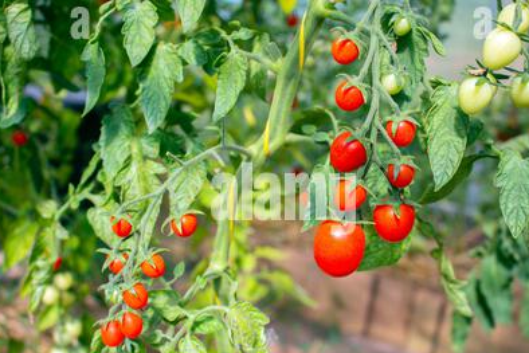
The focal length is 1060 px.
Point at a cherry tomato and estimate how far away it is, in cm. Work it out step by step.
Pixel: (339, 247)
Endpoints: (337, 222), (340, 277)
Apparent span = √((340 − 337)² + (277 − 222)²) = 55 px
Physical span ≈ 3.4 cm
Distance from the camera = focal length × physical span / apparent span = 1060 × 3.4 / 55 = 65.5 cm
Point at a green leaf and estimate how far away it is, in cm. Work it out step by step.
Pixel: (446, 134)
Endpoints: (441, 188), (446, 85)
Apparent span = √((446 − 441)² + (188 − 85)²) = 103 px
Physical span ≈ 6.2 cm
Distance from the camera = focal length × physical span / apparent span = 1060 × 6.2 / 103 = 63.8 cm
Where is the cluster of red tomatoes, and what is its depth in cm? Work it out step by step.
Pixel: (348, 160)
Endpoints: (351, 273), (356, 44)
Apparent span = √((356 − 351)² + (273 − 44)²) = 229 px
Physical span ≈ 13.9 cm
Distance from the camera = focal length × physical span / apparent span = 1060 × 13.9 / 229 = 64.3 cm
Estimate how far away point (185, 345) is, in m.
0.686
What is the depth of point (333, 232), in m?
0.643
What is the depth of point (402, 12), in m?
0.656
